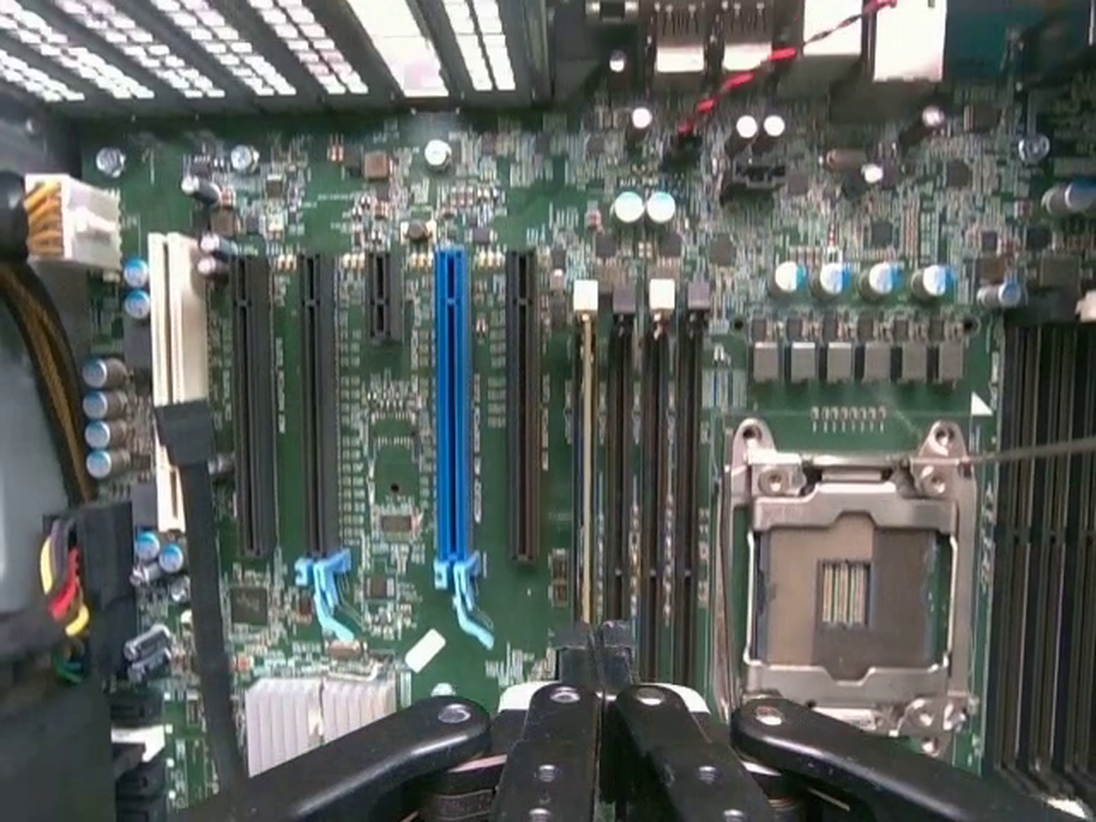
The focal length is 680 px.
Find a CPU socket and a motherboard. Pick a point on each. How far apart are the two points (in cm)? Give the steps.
CPU socket: at (858, 538), depth ≈ 19.9 cm
Motherboard: at (538, 372), depth ≈ 19.9 cm
Difference across the image ≈ 10.7 cm
Depth difference = 19.9 - 19.9 = 0.0 cm
Straight-line distance = √(difference across the image² + depth difference²) = √(10.7² + 0.0²) = 10.7 cm
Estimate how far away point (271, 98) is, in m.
0.191
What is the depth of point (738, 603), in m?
0.203
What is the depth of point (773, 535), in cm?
20.0
